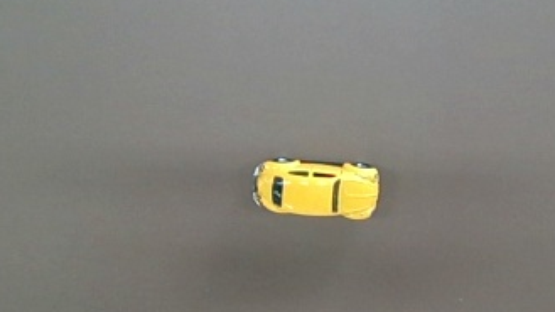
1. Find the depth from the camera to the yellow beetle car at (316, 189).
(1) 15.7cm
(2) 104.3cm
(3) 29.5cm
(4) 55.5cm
4
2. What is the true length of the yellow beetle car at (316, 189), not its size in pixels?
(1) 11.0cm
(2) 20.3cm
1
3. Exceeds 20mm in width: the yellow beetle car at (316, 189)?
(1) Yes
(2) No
1
